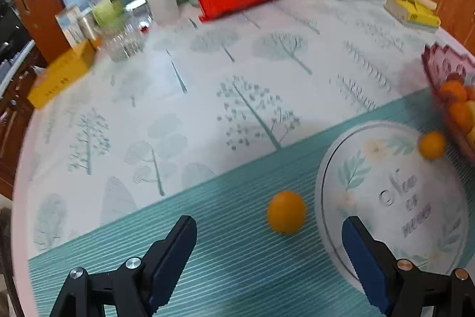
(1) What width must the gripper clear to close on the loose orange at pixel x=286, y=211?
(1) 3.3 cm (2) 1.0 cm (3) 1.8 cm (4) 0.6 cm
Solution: 1
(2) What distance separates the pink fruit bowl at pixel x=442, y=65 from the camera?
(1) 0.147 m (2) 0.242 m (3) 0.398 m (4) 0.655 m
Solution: 2
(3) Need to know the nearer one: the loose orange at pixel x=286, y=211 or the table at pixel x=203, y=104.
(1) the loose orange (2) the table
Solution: 1
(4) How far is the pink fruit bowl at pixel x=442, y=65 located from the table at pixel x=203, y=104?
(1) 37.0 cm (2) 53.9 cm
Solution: 1
